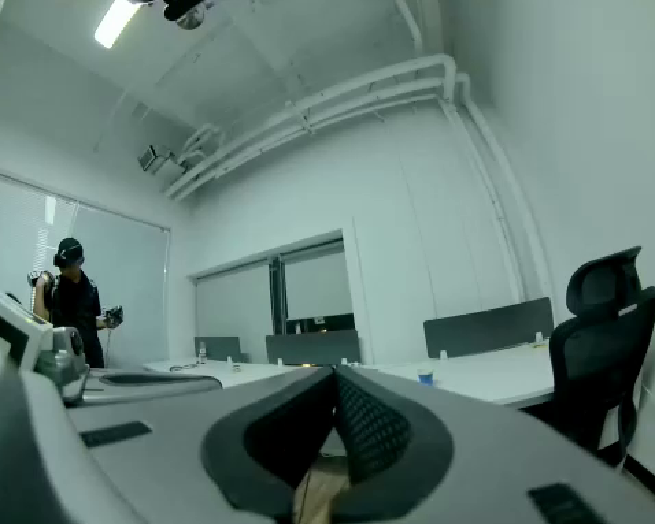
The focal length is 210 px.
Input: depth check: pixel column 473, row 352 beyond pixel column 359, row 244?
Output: No.
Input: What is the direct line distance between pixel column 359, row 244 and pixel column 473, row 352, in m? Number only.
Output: 1.05
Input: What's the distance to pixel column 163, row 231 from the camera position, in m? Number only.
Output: 2.22
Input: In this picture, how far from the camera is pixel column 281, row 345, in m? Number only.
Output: 1.56
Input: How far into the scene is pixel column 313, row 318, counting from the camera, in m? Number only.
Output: 1.78
